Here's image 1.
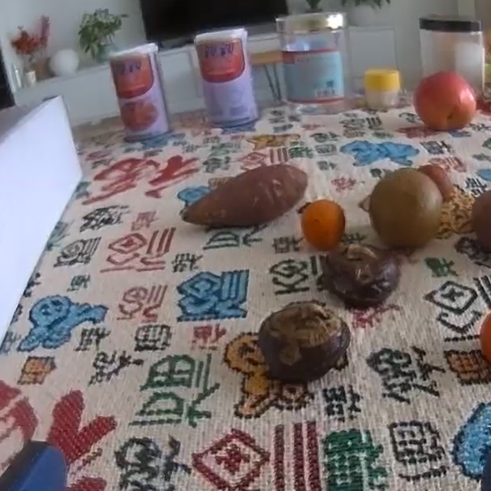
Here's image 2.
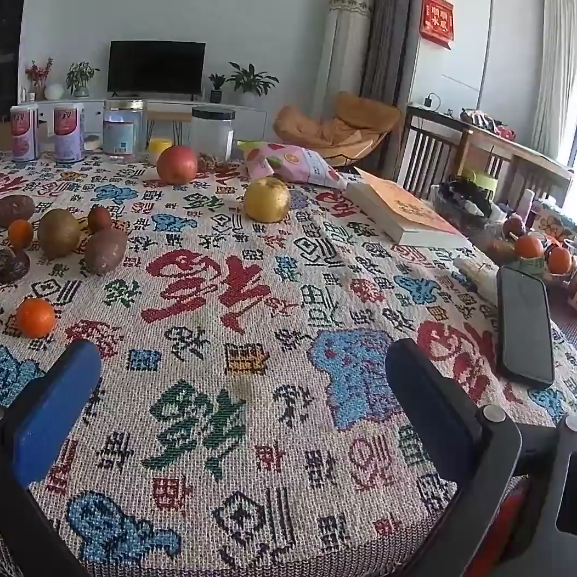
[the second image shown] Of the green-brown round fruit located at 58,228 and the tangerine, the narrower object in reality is the tangerine.
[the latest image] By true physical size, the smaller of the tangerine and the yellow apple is the tangerine.
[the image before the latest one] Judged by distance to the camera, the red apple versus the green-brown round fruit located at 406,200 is farther.
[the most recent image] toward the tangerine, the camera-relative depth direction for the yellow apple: closer
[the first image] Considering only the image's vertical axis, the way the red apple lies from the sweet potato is up.
